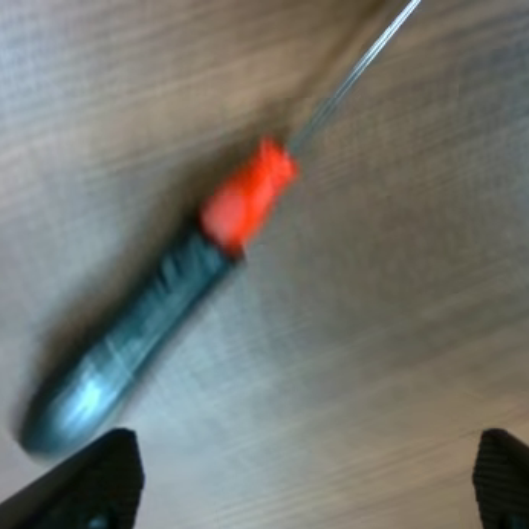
1. Current distance from fingertips to the red-handled screwdriver?
6.4 cm.
